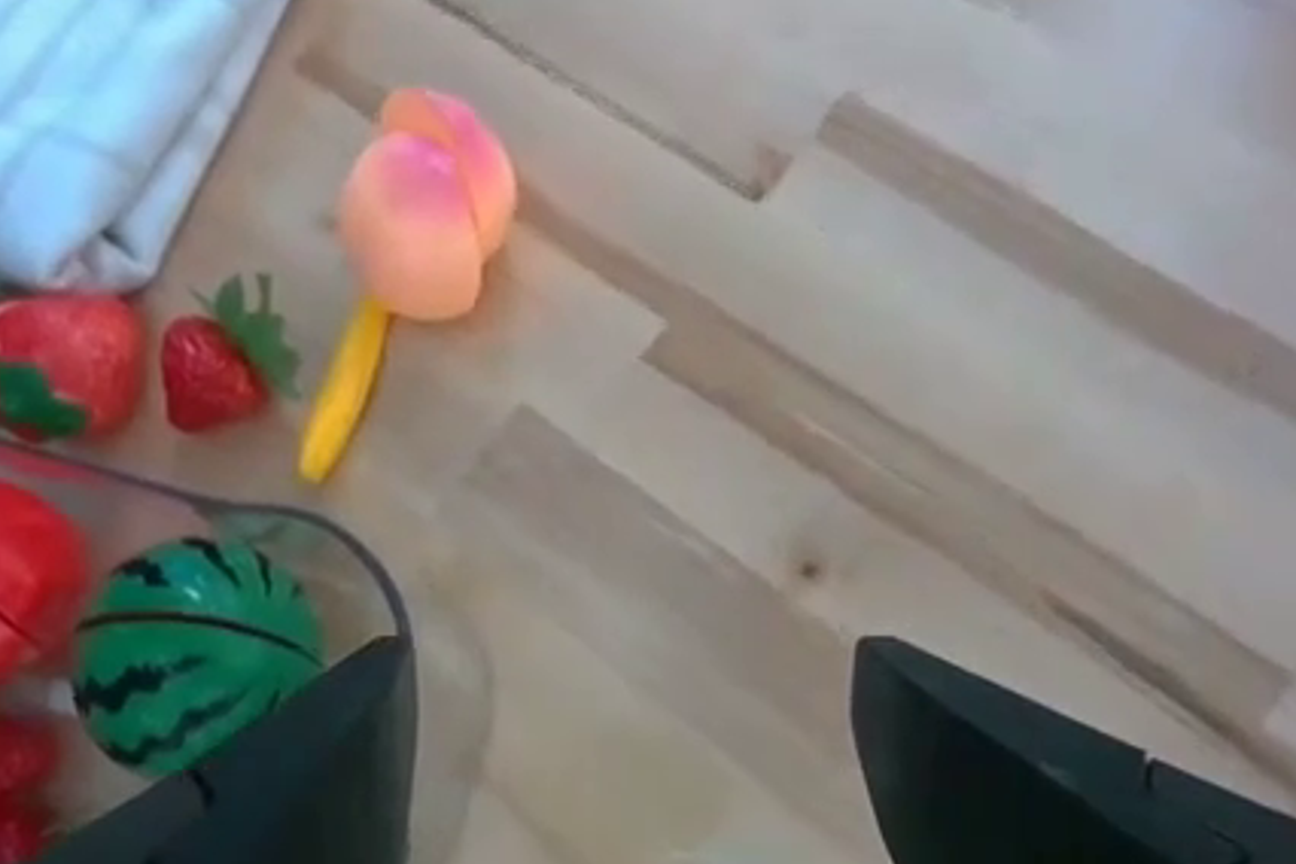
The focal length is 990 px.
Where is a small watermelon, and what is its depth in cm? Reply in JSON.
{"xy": [196, 649], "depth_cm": 22.9}
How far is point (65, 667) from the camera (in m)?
0.294
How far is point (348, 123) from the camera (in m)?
0.317
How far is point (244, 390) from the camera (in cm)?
28.7
